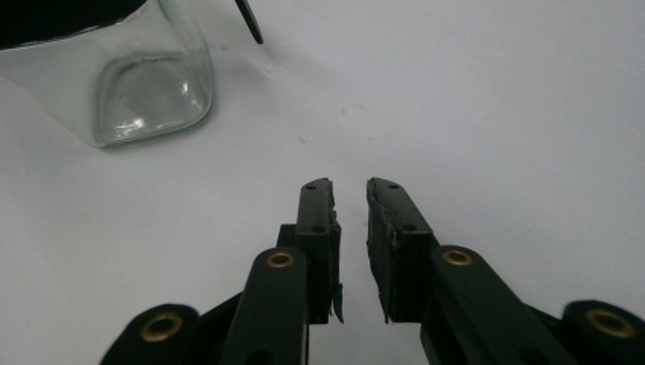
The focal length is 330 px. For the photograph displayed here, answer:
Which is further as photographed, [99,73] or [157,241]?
[99,73]

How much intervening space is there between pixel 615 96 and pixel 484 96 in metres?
0.06

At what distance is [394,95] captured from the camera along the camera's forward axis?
0.17m

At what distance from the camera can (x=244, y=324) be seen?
53 mm

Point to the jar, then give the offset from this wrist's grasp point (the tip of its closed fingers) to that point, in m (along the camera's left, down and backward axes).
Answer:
(145,84), offset (0.112, -0.066, -0.080)

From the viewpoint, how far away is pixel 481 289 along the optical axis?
6.1 centimetres

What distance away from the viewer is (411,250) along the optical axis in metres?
0.07

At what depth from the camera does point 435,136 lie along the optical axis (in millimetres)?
160

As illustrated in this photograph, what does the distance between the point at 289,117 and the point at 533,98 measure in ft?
0.40

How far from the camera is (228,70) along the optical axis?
0.19m

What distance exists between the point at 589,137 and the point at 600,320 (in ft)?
0.42

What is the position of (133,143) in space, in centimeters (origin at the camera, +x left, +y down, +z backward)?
(10.0, -2.1, -17.5)

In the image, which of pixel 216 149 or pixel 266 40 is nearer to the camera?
pixel 216 149

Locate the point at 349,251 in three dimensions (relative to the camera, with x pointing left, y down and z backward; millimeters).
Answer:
(-12, 29, -139)

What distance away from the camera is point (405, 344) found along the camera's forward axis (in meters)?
0.12

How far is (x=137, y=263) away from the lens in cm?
14.4

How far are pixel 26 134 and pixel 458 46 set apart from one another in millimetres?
246
